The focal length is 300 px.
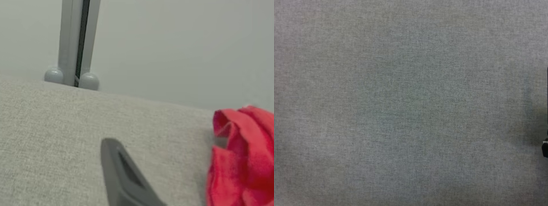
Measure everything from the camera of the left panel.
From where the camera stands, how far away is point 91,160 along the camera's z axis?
0.192 m

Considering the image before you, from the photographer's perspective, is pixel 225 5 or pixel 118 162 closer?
pixel 118 162

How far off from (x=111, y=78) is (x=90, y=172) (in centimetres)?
41.0

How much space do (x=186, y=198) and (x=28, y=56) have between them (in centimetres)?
46.1

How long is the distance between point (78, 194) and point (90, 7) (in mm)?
416

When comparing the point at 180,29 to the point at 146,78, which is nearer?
the point at 180,29

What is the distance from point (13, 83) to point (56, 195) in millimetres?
162

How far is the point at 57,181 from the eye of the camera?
0.167m

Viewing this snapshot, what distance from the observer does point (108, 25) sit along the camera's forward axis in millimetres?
531

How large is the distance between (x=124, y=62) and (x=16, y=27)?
0.208 meters

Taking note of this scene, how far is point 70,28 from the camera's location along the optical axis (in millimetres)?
531

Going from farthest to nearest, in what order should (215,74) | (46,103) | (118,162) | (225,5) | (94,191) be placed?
(215,74) > (225,5) > (46,103) > (94,191) > (118,162)

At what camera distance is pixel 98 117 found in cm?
24.5

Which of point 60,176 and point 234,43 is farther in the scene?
point 234,43

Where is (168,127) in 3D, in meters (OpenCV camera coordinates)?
(0.024, 0.020, 0.256)

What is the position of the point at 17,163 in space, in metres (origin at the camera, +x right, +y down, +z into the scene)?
(-0.072, 0.037, 0.171)

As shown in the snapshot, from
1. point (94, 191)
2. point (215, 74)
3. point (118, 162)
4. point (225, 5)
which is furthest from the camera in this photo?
point (215, 74)

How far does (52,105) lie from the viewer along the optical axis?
247mm

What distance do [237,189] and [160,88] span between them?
420mm

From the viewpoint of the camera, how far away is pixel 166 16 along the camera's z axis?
1.721 ft

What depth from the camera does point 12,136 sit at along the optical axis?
0.192 meters

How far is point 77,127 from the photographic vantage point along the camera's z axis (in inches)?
8.79

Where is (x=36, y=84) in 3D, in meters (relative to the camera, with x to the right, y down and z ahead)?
(-0.100, -0.020, 0.289)
